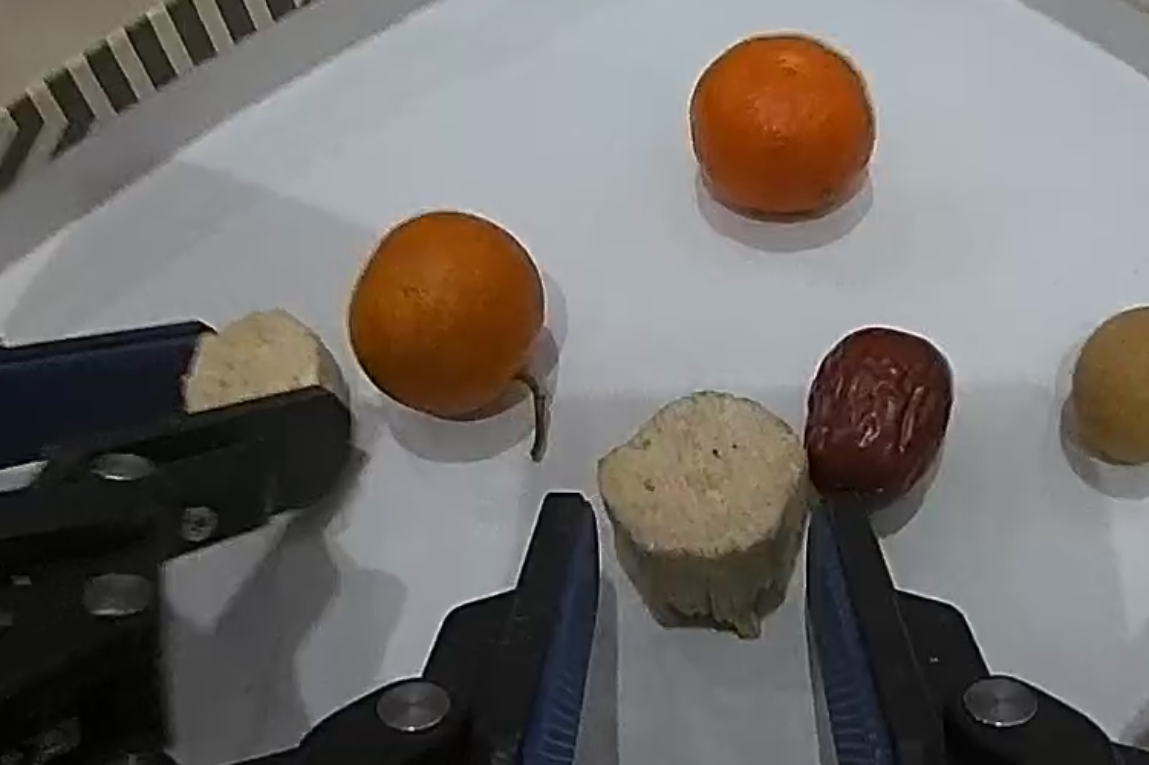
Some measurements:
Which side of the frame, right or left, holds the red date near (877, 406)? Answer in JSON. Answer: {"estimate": "right"}
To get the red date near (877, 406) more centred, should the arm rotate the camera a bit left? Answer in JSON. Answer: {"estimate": "no"}
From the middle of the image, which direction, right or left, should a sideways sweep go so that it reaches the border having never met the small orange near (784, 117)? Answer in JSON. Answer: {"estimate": "left"}
